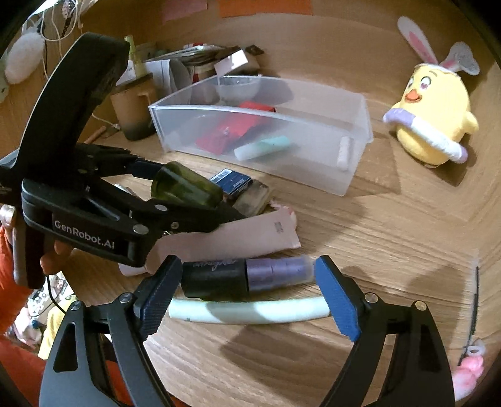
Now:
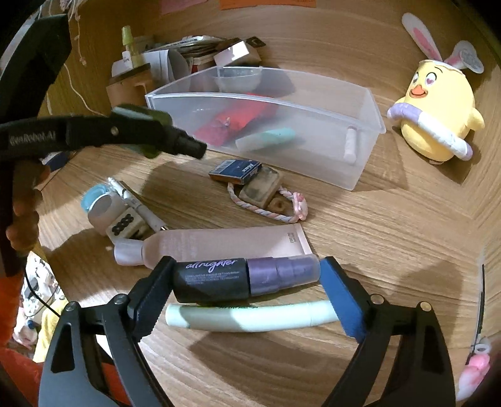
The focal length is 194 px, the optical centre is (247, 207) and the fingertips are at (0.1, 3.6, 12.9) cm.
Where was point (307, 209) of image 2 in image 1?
[296, 218]
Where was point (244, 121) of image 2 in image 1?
[242, 130]
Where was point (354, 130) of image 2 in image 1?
[348, 138]
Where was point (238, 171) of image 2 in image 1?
[229, 185]
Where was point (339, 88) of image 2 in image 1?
[335, 95]
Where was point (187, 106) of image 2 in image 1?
[189, 116]
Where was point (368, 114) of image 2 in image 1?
[361, 121]
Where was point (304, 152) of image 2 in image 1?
[298, 159]
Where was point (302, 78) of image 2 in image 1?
[298, 86]
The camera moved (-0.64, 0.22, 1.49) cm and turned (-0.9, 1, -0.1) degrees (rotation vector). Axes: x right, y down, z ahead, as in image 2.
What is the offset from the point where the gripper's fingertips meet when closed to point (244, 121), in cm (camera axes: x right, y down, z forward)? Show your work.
In image 1: (242, 130)
Lens distortion: small
With the camera's turn undone = (242, 130) rotated by (0.9, -1, 0.1) degrees = (239, 126)
Disparity in x = 239 − 244 = -5 px, too small to triangulate
Depth ≈ 16.9 cm
Right of the camera ≈ -0.2 cm
Down from the camera ≈ -8.0 cm
Offset = (right, down, depth) − fingertips = (-0.2, -8.0, 16.9) − (0.1, 3.6, 12.9) = (-0.3, -11.6, 4.0) cm
Between the fingers? no
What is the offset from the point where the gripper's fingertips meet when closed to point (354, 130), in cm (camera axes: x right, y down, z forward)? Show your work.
In image 1: (348, 138)
Lens distortion: too large to triangulate
Depth ≈ 12.3 cm
Right of the camera ≈ 8.3 cm
Down from the camera ≈ -5.9 cm
Offset = (right, down, depth) − fingertips = (8.3, -5.9, 12.3) − (0.1, 3.6, 12.9) = (8.2, -9.5, -0.6) cm
Between the fingers? no
